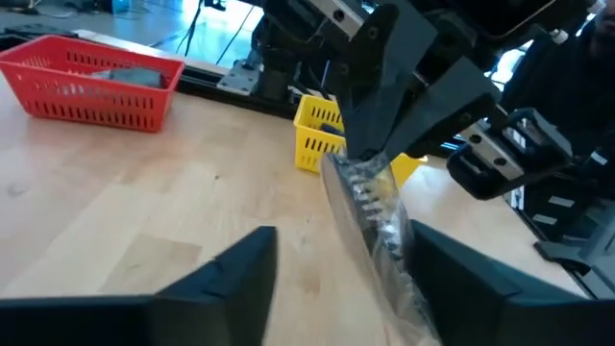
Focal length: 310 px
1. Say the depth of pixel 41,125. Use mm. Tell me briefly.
Depth: 309 mm.
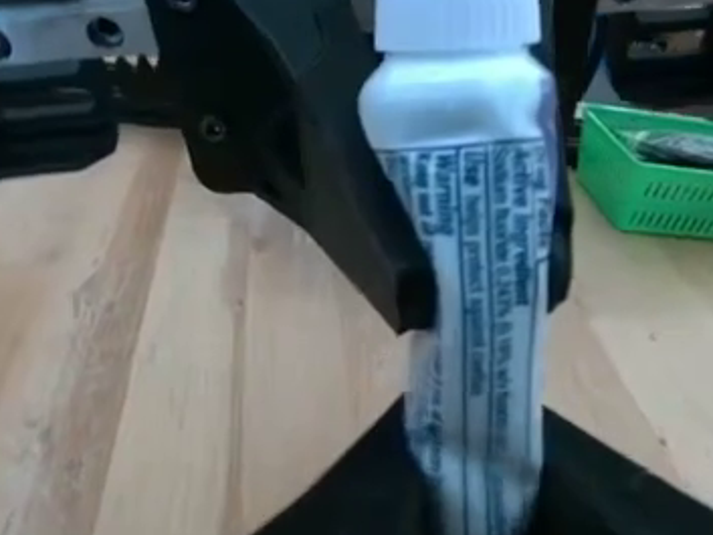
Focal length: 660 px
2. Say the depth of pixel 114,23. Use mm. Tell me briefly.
Depth: 129 mm.
